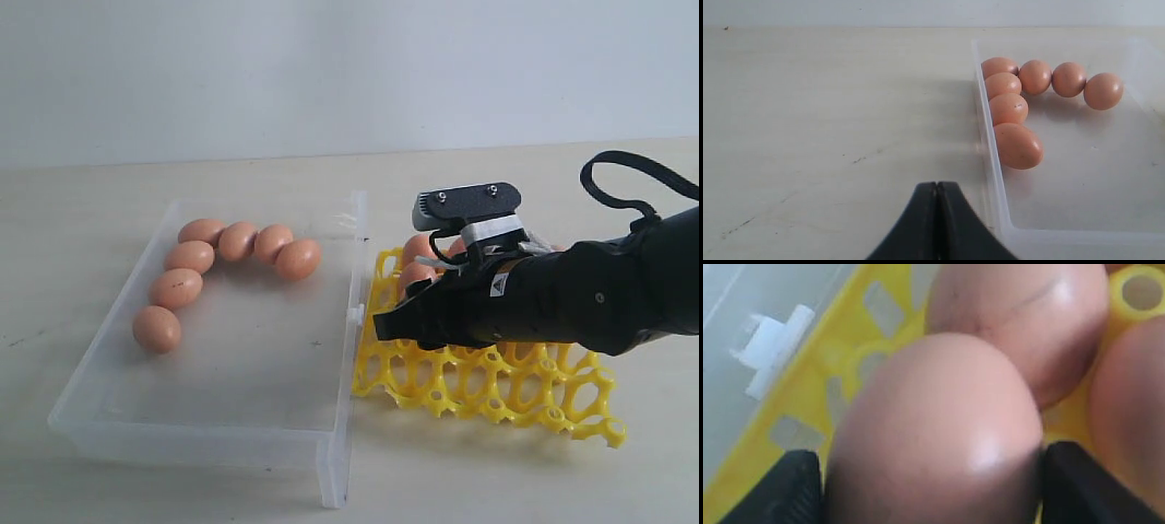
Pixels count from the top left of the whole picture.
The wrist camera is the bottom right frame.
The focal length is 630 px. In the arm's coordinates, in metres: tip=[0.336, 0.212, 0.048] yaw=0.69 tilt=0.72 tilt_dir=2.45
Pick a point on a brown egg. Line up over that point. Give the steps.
Brown egg: pixel (934, 420)
Where the gripper would land: (930, 496)
Gap right in the image ≈ 0.003 m
Gap up in the image ≈ 0.011 m
Image right, in the arm's axes = (cos(yaw), sin(yaw)) = (cos(0.69), sin(0.69)) = (0.771, 0.637)
Image up, in the arm's axes = (-sin(yaw), cos(yaw)) = (-0.637, 0.771)
Move = gap right × image right + gap up × image up = 0.003 × (0.771, 0.637) + 0.011 × (-0.637, 0.771) = (-0.005, 0.010) m
Goal = tip + move = (0.336, 0.212) + (-0.005, 0.010) = (0.331, 0.222) m
Length of the move = √((-0.005)² + 0.010²) = 0.011 m
Lined up to begin with (within 0.02 m)? 0.011 < 0.02, so yes
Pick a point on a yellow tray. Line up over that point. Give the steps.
Yellow tray: pixel (851, 372)
Where the gripper would land: (930, 496)
Gap right in the image ≈ -0.024 m
Gap up in the image ≈ 0.031 m
Image right, in the arm's axes = (cos(yaw), sin(yaw)) = (cos(0.69), sin(0.69)) = (0.771, 0.637)
Image up, in the arm's axes = (-sin(yaw), cos(yaw)) = (-0.637, 0.771)
Move = gap right × image right + gap up × image up = -0.024 × (0.771, 0.637) + 0.031 × (-0.637, 0.771) = (-0.038, 0.009) m
Goal = tip + move = (0.336, 0.212) + (-0.038, 0.009) = (0.298, 0.221) m
Length of the move = √((-0.038)² + 0.009²) = 0.039 m
Lined up to begin with (within 0.02 m)? 0.039 ≥ 0.02, so no
